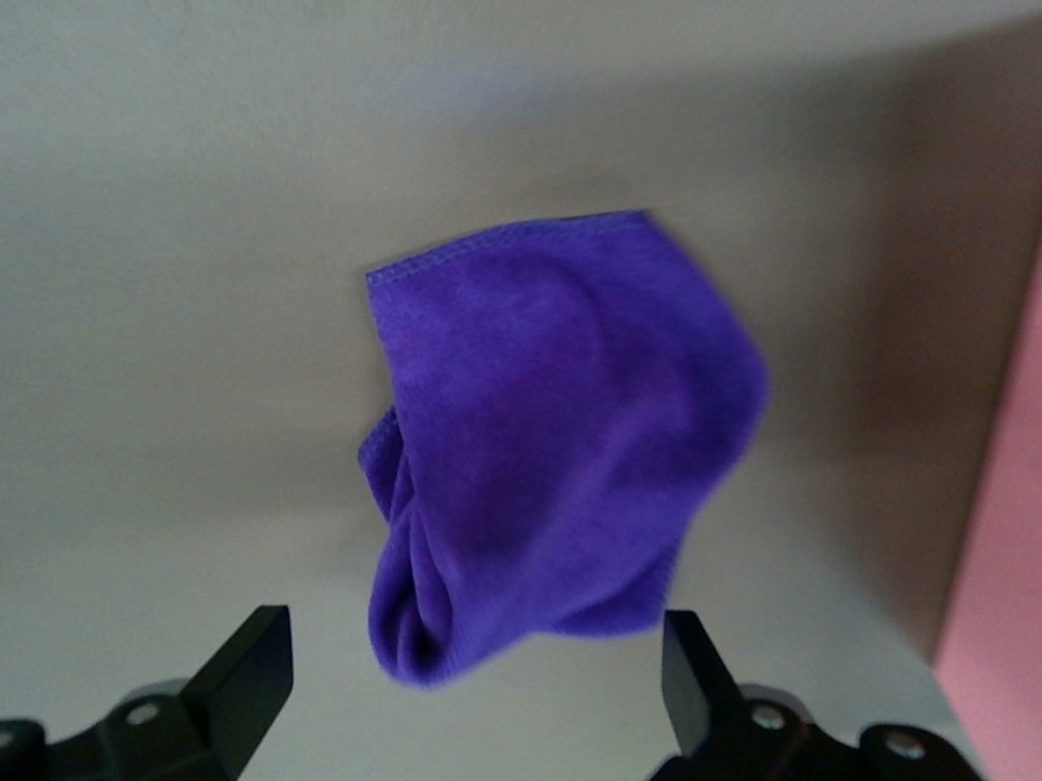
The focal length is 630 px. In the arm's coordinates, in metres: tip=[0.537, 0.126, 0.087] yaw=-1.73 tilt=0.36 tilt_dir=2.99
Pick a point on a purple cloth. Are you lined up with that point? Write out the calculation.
Purple cloth: pixel (556, 448)
Going straight down, the gripper lands at: (489, 497)
Error right in the picture ≈ 0.023 m
Error up in the picture ≈ 0.011 m
Picture right, in the arm's axes = (cos(yaw), sin(yaw)) = (cos(-1.73), sin(-1.73)) = (-0.159, -0.987)
Picture up, in the arm's axes = (-sin(yaw), cos(yaw)) = (0.987, -0.159)
Move = error right * picture right + error up * picture up = 0.023 * (-0.159, -0.987) + 0.011 * (0.987, -0.159) = (0.007, -0.024) m
Goal = tip + move = (0.537, 0.126) + (0.007, -0.024) = (0.544, 0.102) m
Length of the move = sqrt(0.007^2 + (-0.024)^2) = 0.025 m
Lined up (within 0.02 m)? 0.025 >= 0.02, so no
